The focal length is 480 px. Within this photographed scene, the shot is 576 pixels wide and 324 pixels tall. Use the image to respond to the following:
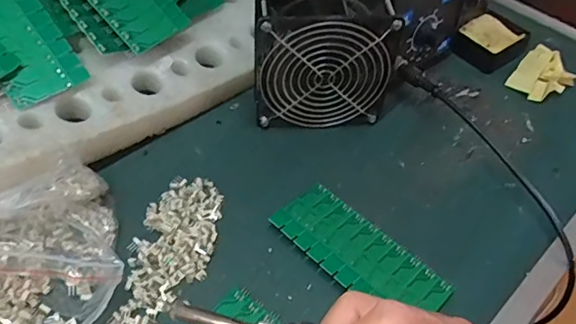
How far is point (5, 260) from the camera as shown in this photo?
34.6 cm

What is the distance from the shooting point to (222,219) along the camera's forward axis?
396 mm

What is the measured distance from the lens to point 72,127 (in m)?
0.383

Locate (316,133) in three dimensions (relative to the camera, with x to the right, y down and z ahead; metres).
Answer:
(0.028, -0.027, 0.466)

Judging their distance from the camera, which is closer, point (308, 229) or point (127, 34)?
point (308, 229)

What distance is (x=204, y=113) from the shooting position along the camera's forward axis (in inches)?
18.71

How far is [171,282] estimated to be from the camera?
0.354m

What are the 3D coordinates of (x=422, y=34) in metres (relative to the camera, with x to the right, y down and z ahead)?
(0.135, -0.128, 0.493)

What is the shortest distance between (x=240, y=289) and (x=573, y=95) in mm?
414

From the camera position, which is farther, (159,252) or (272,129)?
(272,129)

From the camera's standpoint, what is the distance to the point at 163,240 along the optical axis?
0.374 m

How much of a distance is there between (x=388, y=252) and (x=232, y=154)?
0.165 meters

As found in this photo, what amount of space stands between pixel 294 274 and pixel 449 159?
0.633ft

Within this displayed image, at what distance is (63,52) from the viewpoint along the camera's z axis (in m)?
0.405

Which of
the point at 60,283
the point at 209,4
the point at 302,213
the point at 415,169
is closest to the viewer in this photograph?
the point at 60,283

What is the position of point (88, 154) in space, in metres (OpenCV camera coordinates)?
(-0.161, -0.006, 0.391)

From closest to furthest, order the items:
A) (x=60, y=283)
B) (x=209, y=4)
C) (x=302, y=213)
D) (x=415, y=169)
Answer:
(x=60, y=283), (x=302, y=213), (x=415, y=169), (x=209, y=4)

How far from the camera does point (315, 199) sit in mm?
407

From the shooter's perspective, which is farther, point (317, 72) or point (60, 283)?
point (317, 72)

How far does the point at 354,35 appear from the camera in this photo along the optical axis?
0.393 m

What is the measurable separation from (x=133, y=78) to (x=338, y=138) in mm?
195

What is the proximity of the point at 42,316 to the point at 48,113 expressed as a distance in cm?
15.6

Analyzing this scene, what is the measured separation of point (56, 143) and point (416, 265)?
290 millimetres
